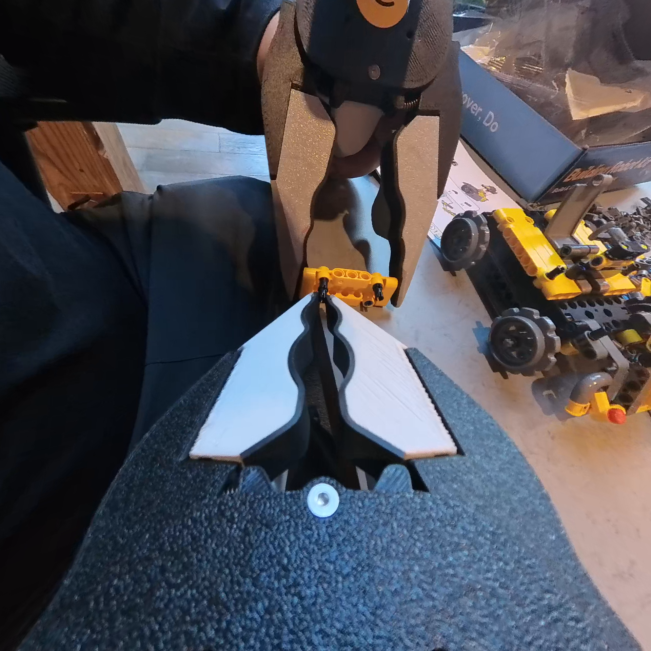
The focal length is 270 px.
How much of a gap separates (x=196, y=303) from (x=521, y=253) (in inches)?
9.83

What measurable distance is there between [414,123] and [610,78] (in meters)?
0.290

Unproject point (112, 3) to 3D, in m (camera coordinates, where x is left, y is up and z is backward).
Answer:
(0.143, 0.216, -0.183)

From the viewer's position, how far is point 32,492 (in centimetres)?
12.3

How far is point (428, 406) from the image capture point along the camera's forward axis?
7.6 cm

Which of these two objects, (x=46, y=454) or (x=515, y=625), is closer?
(x=515, y=625)

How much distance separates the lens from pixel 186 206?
28.8cm

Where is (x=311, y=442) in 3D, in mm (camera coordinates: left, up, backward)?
(7, -61, -141)

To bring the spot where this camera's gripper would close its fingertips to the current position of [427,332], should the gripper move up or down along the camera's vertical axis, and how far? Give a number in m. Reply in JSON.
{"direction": "down", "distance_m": 0.019}

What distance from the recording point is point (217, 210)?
293 millimetres

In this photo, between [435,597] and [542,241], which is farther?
[542,241]

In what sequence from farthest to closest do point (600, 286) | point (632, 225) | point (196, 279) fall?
point (632, 225) → point (196, 279) → point (600, 286)

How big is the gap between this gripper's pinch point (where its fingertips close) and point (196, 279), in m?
0.155

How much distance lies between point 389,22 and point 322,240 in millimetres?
112

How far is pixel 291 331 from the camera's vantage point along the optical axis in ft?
0.348

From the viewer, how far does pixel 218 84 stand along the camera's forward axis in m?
0.209

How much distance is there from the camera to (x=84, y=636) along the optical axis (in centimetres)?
3.7

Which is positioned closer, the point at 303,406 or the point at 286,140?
the point at 303,406

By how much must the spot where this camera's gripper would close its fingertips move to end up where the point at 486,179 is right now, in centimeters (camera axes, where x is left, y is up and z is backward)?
(-16.6, 13.6, -12.9)

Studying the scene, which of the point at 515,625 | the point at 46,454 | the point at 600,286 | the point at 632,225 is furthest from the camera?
the point at 632,225

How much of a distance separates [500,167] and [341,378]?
298 mm

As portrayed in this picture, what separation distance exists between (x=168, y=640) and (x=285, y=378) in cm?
5.5

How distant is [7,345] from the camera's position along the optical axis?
116 millimetres

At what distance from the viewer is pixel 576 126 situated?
0.785 ft

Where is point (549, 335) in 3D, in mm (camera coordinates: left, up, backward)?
(-118, -5, -144)

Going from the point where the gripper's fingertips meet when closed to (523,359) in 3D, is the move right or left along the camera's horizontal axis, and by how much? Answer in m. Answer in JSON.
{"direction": "right", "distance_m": 0.113}

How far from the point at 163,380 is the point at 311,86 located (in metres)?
0.205
